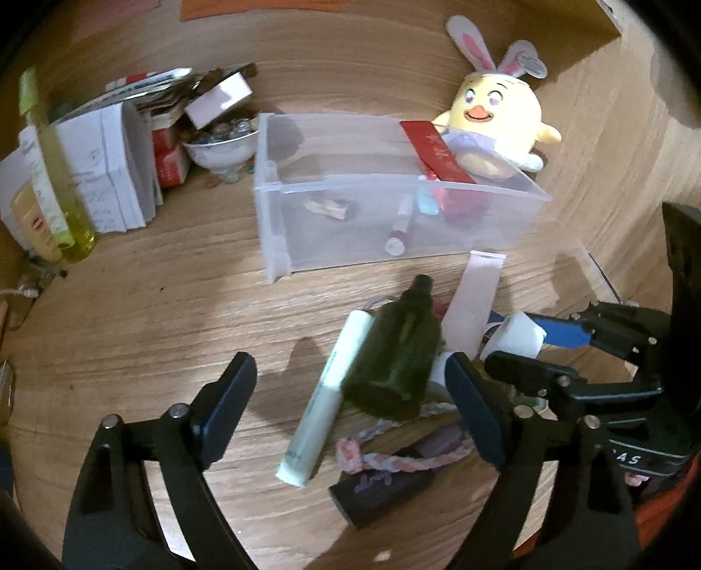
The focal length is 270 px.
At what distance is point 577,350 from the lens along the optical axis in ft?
0.57

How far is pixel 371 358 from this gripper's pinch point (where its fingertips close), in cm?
1.5

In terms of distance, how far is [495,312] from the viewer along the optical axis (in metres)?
0.18

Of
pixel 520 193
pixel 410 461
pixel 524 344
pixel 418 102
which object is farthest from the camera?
pixel 418 102

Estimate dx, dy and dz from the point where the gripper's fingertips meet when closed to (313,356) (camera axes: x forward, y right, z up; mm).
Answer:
(25, -22, -9)

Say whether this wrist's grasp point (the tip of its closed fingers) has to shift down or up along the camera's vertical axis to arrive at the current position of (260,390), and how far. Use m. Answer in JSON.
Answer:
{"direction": "down", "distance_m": 0.025}

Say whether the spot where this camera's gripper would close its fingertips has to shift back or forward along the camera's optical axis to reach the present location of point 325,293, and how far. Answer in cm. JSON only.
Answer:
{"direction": "forward", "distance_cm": 5.7}

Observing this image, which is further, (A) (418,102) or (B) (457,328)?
(A) (418,102)

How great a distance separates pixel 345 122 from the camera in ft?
0.82

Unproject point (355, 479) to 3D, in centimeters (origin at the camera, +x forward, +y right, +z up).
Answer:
(9.4, 0.2, -8.5)

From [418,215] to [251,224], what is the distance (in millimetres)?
145

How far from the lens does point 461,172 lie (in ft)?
0.87

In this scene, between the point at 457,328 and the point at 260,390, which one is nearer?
the point at 260,390

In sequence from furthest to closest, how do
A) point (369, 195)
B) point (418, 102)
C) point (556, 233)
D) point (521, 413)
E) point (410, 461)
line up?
point (418, 102) → point (556, 233) → point (369, 195) → point (410, 461) → point (521, 413)

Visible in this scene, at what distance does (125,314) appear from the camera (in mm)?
150

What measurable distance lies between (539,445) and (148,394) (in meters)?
0.19

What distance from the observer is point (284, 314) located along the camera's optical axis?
0.565 feet

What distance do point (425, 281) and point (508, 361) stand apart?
0.07m

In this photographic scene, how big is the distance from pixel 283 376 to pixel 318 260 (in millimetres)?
85

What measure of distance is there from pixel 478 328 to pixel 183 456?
0.17 m

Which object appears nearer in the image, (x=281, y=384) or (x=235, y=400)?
(x=235, y=400)

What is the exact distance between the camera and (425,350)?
12.1 centimetres

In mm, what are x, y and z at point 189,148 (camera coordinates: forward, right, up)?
(232, -179, 149)

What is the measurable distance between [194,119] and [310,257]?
0.711ft

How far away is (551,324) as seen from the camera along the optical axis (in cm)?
13.3

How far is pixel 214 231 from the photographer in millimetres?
217

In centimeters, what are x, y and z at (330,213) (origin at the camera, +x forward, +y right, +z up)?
(15.7, -1.2, 4.2)
